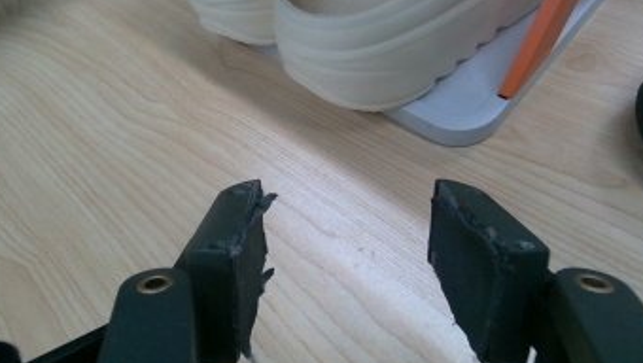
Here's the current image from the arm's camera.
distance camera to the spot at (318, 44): 18.1 cm
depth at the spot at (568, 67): 21.7 cm
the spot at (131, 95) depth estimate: 27.7 cm
